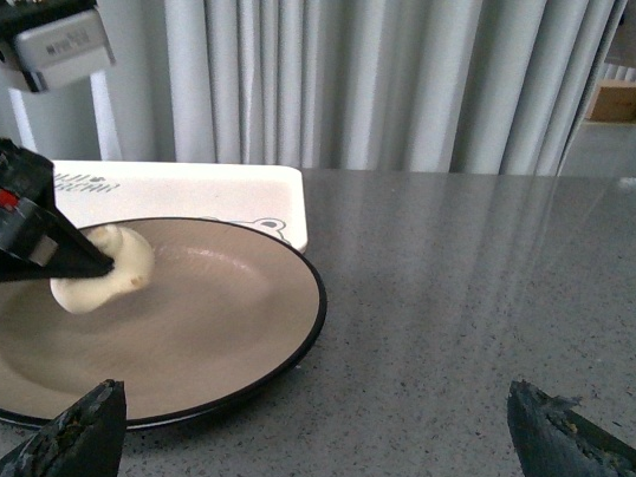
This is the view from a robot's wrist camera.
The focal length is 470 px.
[request] How far ahead, along the approach direction, is the bun at (116, 275) from the gripper fingers? In centimeters, please.
[reply] Roughly 16.7 cm.
[request] does the gripper's pointing line pass within 5 cm of the plate at (199, 320)
Answer yes or no.
[reply] No.
[request] Estimate the distance from the camera to the plate at (199, 320). In centimeters, please.
[reply] Roughly 32.3 cm.
[request] Lateral shift needed to align the end effector with the bun at (116, 275)? In centimeters, please.
[reply] 9.8 cm left.
